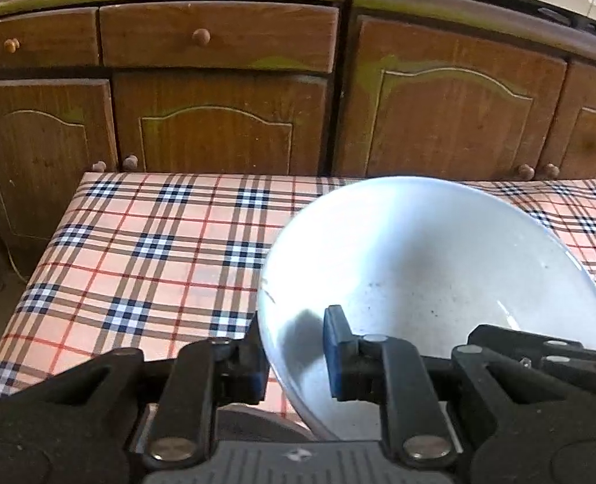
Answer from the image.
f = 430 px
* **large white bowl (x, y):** (432, 267)
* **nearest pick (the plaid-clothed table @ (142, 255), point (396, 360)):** point (396, 360)
